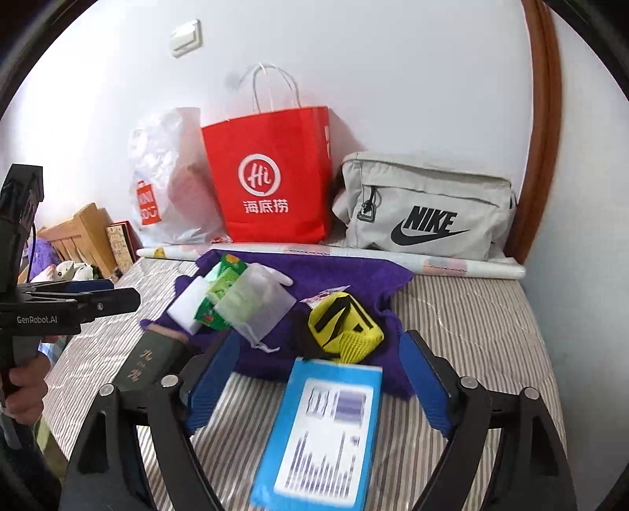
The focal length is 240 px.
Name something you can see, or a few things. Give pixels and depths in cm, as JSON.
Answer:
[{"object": "rolled paper", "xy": [393, 260], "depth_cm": 39.2}, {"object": "purple towel", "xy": [334, 275], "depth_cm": 39.9}, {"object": "white Miniso plastic bag", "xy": [165, 189], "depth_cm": 40.3}, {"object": "white sponge", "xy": [187, 307], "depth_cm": 31.0}, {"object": "blue box", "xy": [326, 436], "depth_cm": 16.4}, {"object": "dark green book", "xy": [153, 362], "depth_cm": 22.0}]

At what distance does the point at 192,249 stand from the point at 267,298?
243mm

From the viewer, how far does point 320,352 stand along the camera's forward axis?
0.244 m

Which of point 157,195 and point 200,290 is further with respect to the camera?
point 157,195

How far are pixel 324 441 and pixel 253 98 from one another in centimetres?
58.3

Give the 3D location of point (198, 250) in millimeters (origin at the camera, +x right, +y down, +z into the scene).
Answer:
(-255, -36, 465)

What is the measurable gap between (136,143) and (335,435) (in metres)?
0.634

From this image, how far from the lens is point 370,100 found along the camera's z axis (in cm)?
38.8

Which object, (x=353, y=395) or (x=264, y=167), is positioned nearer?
(x=353, y=395)

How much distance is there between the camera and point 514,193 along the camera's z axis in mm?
427

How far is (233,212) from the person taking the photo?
1.591 feet

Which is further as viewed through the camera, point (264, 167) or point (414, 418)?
point (264, 167)

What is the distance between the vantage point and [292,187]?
1.389 ft

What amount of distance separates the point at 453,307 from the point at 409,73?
441 mm

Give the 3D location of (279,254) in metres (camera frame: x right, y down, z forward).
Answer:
(-0.070, -0.024, 0.421)

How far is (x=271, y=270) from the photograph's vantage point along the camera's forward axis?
15.44 inches

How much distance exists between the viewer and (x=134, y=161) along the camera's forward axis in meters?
0.393

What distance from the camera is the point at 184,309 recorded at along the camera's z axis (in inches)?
12.09
